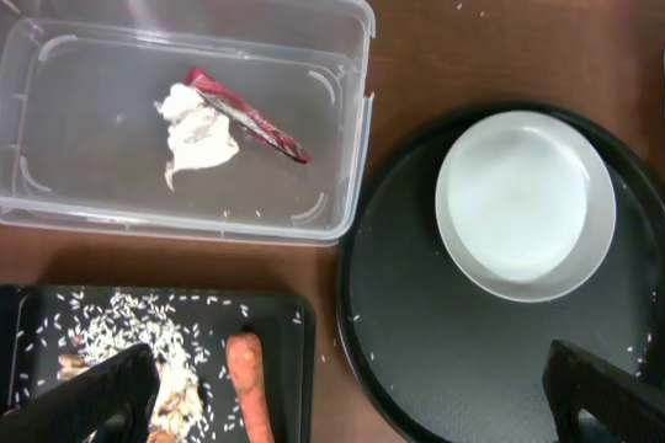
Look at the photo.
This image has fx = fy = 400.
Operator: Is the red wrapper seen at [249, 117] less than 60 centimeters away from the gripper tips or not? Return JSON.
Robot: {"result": true}
